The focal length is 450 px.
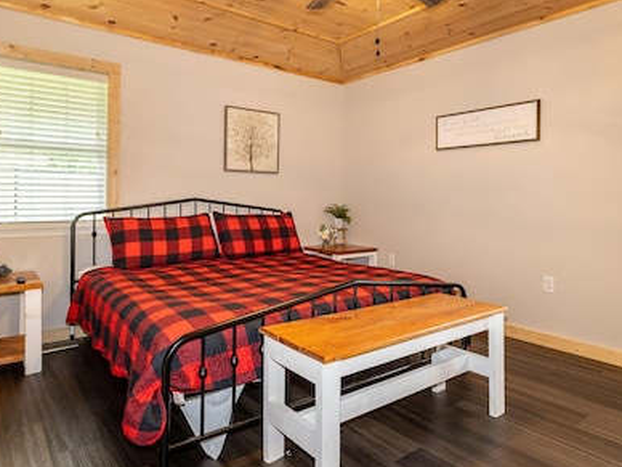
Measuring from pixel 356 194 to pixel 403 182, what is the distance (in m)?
0.73

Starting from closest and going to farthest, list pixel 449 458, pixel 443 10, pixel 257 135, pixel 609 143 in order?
pixel 449 458
pixel 609 143
pixel 443 10
pixel 257 135

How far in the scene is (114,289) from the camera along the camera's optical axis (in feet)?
9.07

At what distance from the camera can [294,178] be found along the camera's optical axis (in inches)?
198

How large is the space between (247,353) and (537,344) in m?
2.53

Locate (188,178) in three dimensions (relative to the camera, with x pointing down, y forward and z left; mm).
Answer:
(-527, 4333, 1131)

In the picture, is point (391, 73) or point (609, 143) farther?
point (391, 73)

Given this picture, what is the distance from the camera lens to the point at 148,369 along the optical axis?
6.33 ft

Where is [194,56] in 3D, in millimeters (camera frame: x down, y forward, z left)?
(-1668, 4248, 1077)

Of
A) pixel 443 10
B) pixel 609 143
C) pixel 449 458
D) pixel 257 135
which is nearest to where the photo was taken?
pixel 449 458

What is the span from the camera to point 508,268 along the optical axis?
3.71 metres

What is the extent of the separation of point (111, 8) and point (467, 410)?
12.6ft

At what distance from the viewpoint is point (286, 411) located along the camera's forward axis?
1.98m

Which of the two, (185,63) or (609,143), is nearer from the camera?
(609,143)

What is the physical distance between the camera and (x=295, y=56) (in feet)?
15.3

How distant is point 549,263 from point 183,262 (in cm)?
286

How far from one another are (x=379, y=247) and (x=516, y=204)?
172 centimetres

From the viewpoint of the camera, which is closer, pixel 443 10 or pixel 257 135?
pixel 443 10

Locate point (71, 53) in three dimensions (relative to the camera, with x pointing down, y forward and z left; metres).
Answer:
(-1.44, 3.67, 1.89)

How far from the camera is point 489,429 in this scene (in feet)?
7.59

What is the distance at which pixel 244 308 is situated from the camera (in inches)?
89.0

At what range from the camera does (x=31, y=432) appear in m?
2.40

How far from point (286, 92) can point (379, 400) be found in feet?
12.0
